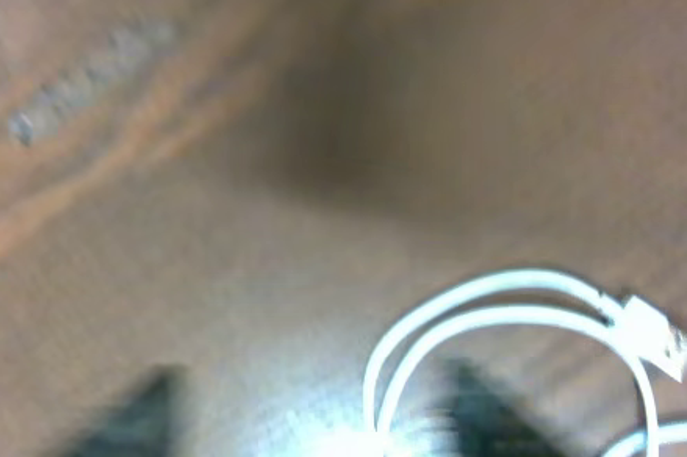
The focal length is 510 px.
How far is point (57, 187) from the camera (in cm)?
20.8
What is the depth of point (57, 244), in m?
0.208
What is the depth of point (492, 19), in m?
0.180
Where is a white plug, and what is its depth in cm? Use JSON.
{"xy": [664, 346], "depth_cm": 17.0}
